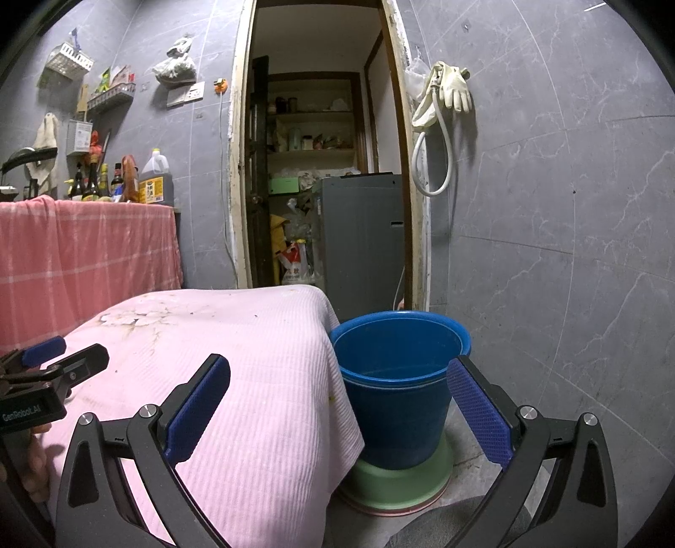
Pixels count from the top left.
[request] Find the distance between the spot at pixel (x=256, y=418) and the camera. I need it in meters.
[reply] That's 0.178 meters.
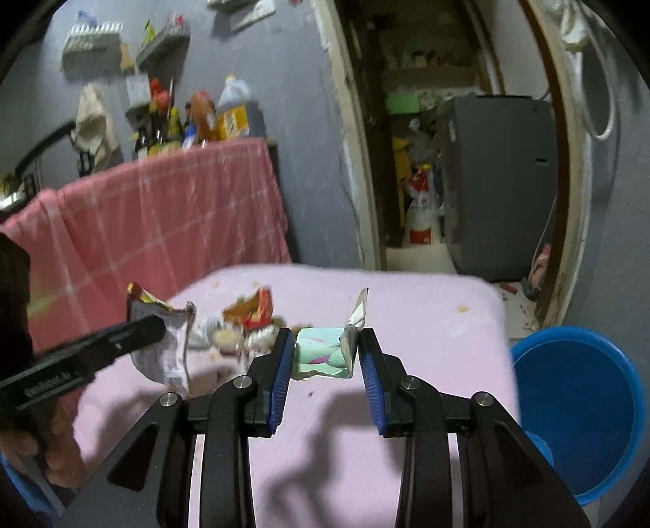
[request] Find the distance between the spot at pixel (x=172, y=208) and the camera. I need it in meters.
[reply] That's 0.382 meters.
